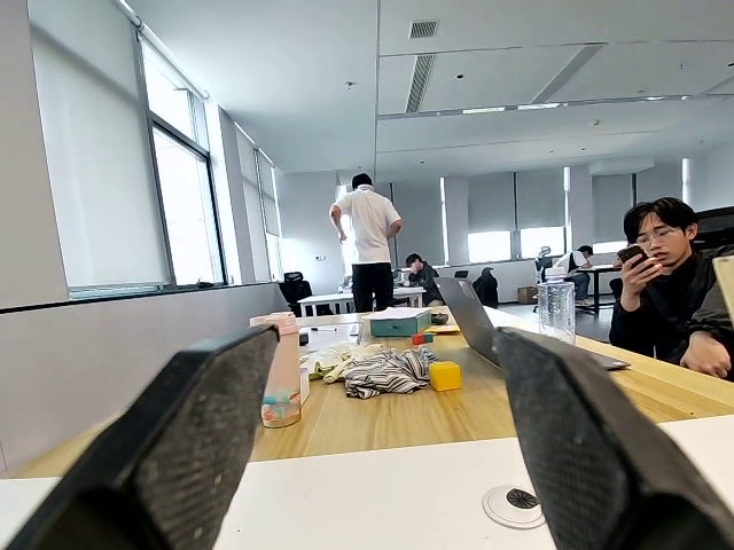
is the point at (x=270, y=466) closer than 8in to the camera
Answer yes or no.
No
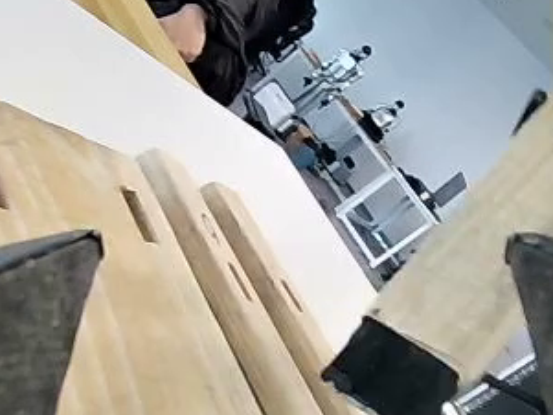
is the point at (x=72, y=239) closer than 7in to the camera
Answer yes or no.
Yes
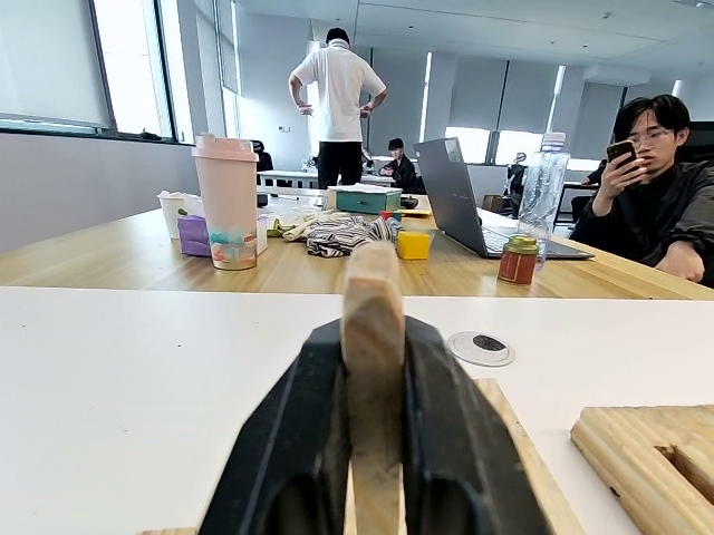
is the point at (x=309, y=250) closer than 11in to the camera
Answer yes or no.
No
